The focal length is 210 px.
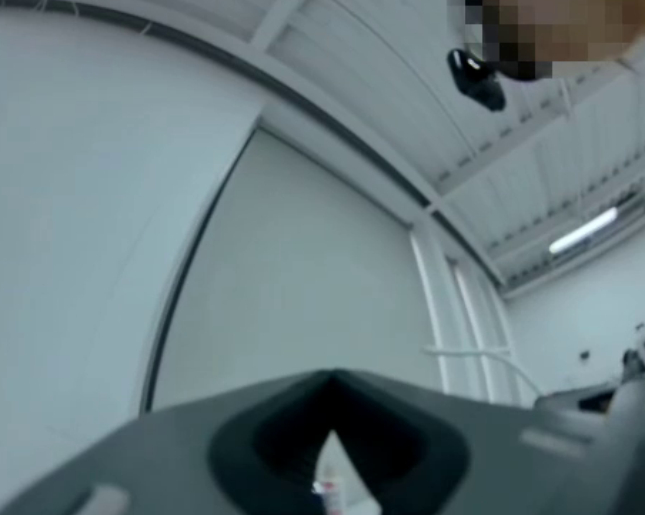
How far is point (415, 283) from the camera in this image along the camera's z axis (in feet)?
4.80

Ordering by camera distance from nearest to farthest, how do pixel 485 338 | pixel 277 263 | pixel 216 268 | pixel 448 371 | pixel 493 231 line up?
pixel 216 268 → pixel 277 263 → pixel 448 371 → pixel 485 338 → pixel 493 231

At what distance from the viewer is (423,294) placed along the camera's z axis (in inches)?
57.37

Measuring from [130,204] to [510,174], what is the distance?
9.073 feet

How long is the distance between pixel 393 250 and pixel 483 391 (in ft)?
5.14

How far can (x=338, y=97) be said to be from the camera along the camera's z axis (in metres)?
1.30

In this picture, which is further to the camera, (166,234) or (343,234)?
(343,234)

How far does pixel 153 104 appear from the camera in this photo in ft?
1.86

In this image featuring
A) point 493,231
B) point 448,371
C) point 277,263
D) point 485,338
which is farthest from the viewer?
point 493,231

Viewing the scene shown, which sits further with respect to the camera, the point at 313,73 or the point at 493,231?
the point at 493,231

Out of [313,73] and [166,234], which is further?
[313,73]

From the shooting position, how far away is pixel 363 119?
1429 millimetres

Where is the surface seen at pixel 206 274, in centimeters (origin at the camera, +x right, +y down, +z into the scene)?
(-35.3, 5.1, 60.7)

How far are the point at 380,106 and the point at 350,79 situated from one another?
0.952 ft

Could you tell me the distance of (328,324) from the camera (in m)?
0.80

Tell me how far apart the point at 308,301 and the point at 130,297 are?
1.876ft

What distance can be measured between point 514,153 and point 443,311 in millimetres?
1455

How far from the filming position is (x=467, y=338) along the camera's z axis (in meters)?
1.27

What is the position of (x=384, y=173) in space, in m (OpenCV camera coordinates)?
(0.487, -0.669, 1.602)

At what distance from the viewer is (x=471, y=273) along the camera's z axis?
7.210ft

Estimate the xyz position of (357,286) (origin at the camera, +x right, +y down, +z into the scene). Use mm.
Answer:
(169, 138, 1022)

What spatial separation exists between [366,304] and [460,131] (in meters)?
1.62

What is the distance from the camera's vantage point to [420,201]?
1.90m
